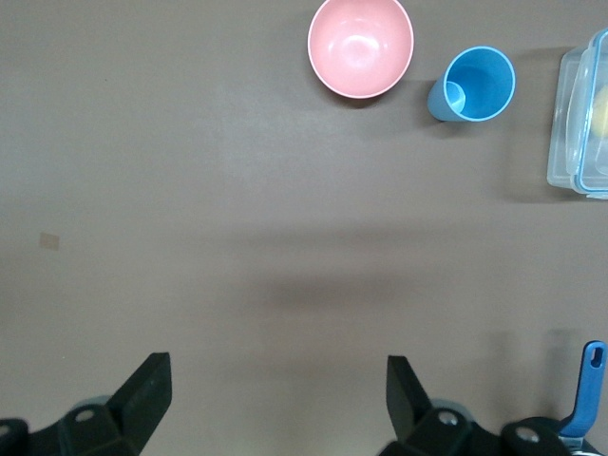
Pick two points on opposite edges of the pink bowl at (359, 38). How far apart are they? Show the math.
True span ≈ 13.5 cm
Edges: (308, 49), (412, 49)
Apparent span = 412 - 308 = 104 px
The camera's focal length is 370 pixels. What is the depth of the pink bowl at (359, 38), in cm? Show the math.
Depth = focal length · true span / apparent span = 370 · 13.5 / 104 = 48.0 cm
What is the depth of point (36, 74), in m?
0.528
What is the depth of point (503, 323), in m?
0.580
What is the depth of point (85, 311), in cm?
58.4
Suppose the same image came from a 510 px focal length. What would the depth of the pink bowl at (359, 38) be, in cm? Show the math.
Depth = focal length · true span / apparent span = 510 · 13.5 / 104 = 66.2 cm
